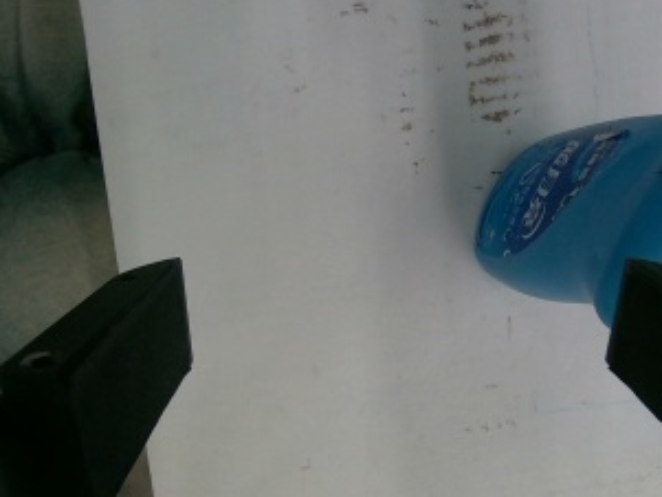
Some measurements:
Input: the bottle located at [623, 210] vs point [45, 113], which is further away
Answer in a sentence.
Output: Comparing the bottle located at [623, 210] with point [45, 113], the object at greater depth is point [45, 113].
Input: 0.1 m: is point [418, 440] farther than that from the camera? (Y/N)
Output: Y.
Input: camera to point [27, 111] distance pls
Answer in m. A rough figure will do. Tell me briefly.
Output: Measured from the camera, point [27, 111] is 0.42 m away.
Input: Please give distance of point [427, 374] from the bottle located at [623, 210]. Answer in m. A rough figure will do. Answer in a sentence.
Output: A straight line from point [427, 374] to the bottle located at [623, 210] would be 0.18 m long.
Input: Is point [192, 196] less than 0.5 m away from where the picture was taken? (Y/N)
Output: Y.
Input: Camera-to-point [427, 374] range? Answer in m. A rough figure will do. Tell me briefly.
Output: The camera depth at point [427, 374] is 0.30 m.
Input: does the camera sit more than 0.5 m from point [320, 40]
(Y/N)
Output: N.
Input: Find the real distance, not the image one, between point [320, 40] and point [27, 111]. Answer in m. A rough figure will do. Answer in a sentence.
Output: The actual distance between point [320, 40] and point [27, 111] is close to 0.29 m.
